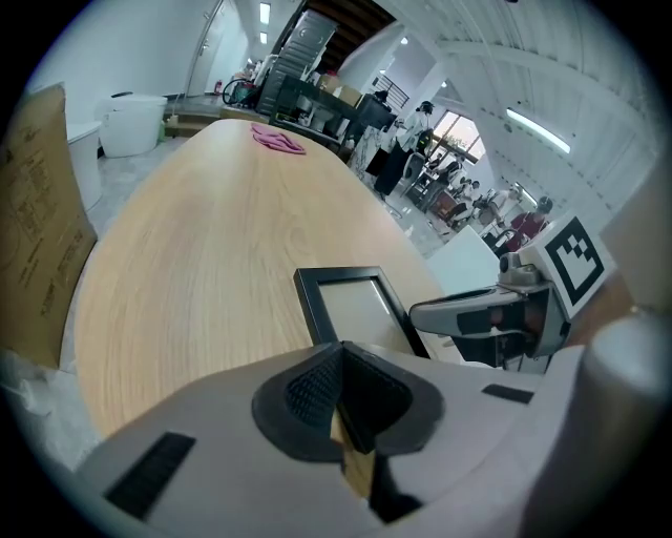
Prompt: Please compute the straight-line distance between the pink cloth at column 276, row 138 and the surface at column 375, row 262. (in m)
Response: Estimated: 0.448 meters.

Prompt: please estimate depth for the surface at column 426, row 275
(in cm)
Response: About 29.2 centimeters.

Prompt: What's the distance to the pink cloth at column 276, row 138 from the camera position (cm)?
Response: 36.3 centimeters from the camera.

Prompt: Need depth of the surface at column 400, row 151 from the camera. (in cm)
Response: 188.0 centimeters, roughly.

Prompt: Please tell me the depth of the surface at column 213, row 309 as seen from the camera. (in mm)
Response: I'd say 96 millimeters.

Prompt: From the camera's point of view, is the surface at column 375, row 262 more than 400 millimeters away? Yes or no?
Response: no

